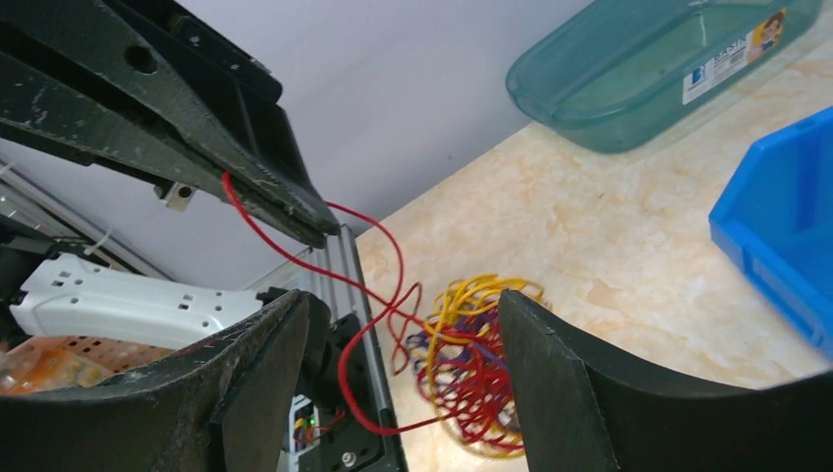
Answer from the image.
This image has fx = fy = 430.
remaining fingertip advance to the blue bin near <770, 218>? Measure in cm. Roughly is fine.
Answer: That'd be 15 cm.
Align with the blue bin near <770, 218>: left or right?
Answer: Right!
